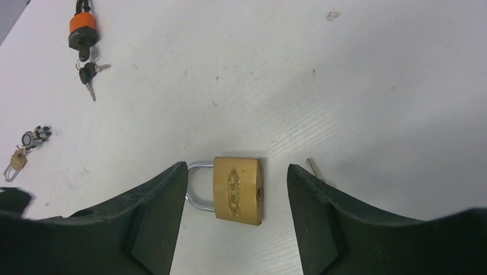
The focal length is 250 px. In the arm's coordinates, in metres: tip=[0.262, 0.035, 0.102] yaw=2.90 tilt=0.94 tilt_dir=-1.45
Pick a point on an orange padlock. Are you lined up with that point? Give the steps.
Orange padlock: at (83, 28)
Spot straight below the gripper: (286, 154)
Gap right in the picture ≈ -0.294 m
Gap up in the picture ≈ 0.171 m
Picture right, in the arm's axes = (cos(yaw), sin(yaw)) = (cos(2.90), sin(2.90)) = (-0.971, 0.239)
Picture up, in the arm's axes = (-sin(yaw), cos(yaw)) = (-0.239, -0.971)
Move = gap right × picture right + gap up × picture up = -0.294 × (-0.971, 0.239) + 0.171 × (-0.239, -0.971) = (0.245, -0.236) m
Target = tip + move = (0.262, 0.035) + (0.245, -0.236) = (0.507, -0.201) m
Length of the move = √(0.245² + (-0.236)²) = 0.340 m
Lined up (within 0.02 m)? 0.340 ≥ 0.02, so no
